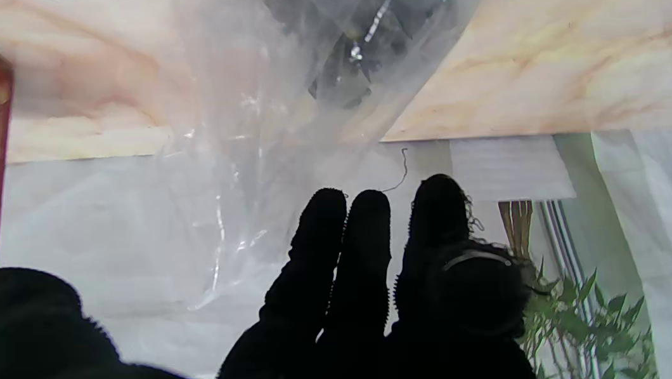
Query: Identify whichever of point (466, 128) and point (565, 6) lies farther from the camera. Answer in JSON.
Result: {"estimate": "point (466, 128)"}
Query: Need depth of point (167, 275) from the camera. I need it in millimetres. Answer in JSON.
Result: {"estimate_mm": 374}
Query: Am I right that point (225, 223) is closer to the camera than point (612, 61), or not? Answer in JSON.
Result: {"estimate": false}
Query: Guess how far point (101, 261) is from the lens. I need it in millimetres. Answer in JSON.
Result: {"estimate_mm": 371}
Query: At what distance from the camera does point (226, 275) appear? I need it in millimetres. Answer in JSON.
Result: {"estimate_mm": 384}
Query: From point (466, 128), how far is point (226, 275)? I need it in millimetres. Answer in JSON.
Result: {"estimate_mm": 332}
